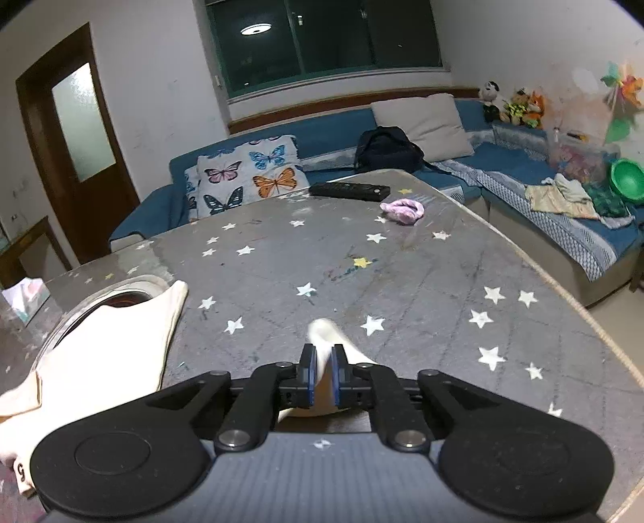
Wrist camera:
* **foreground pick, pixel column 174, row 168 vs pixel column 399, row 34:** pixel column 174, row 168
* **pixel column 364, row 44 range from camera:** 2.05 meters
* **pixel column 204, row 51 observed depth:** 1.41 meters
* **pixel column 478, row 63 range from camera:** 1.70 meters
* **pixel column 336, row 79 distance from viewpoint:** 2.05 meters
